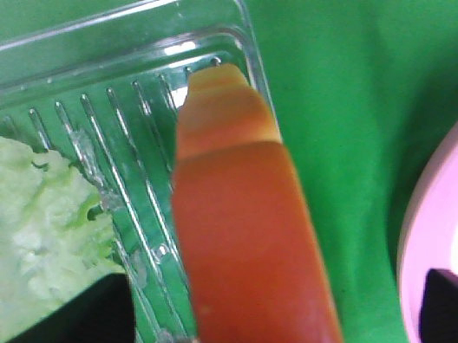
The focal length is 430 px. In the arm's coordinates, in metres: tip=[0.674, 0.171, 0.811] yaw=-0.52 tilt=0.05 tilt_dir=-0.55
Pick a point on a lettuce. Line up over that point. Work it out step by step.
Lettuce: pixel (56, 236)
Going straight down, the gripper lands at: (265, 196)
Gap right in the picture ≈ -0.091 m
Gap up in the picture ≈ -0.018 m
Picture right, in the arm's axes = (cos(yaw), sin(yaw)) = (cos(-0.52), sin(-0.52)) = (0.868, -0.497)
Picture up, in the arm's axes = (-sin(yaw), cos(yaw)) = (0.497, 0.868)
Move = gap right × picture right + gap up × picture up = -0.091 × (0.868, -0.497) + (-0.018) × (0.497, 0.868) = (-0.088, 0.030) m
New position = tip + move = (0.674, 0.171) + (-0.088, 0.030) = (0.586, 0.201) m
Distance to move = √((-0.088)² + 0.030²) = 0.093 m
Lined up before moving (within 0.02 m)? 0.093 ≥ 0.02, so no
